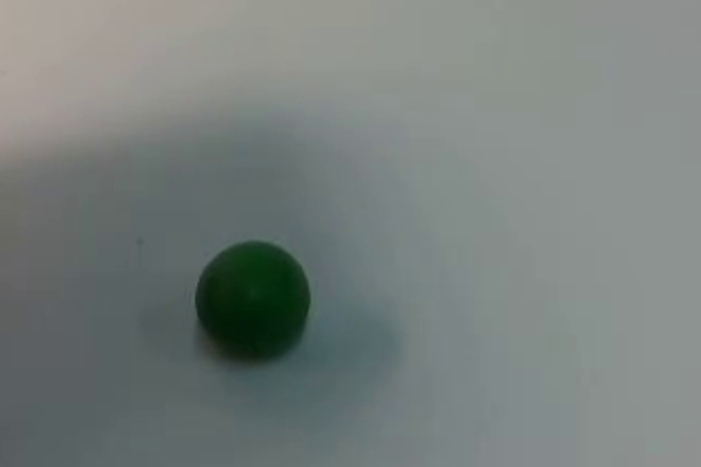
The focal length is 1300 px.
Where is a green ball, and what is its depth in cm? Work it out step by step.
Location: (254, 285)
Endpoints: (196, 298), (309, 298)
Apparent span = 309 - 196 = 113 px
Real span ≈ 4.3 cm
Depth = focal length * real span / apparent span = 1300 * 4.3 / 113 = 49.5 cm
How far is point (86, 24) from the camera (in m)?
0.666
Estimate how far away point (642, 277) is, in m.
0.528
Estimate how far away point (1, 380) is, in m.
0.512
